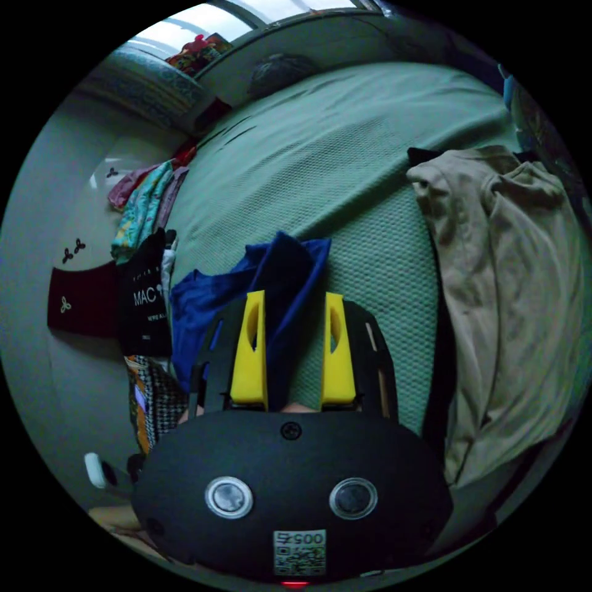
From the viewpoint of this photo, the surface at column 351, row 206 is 20 centimeters away.
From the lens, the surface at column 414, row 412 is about 14 centimeters away.
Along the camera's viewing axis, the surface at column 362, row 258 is 20 centimeters out.
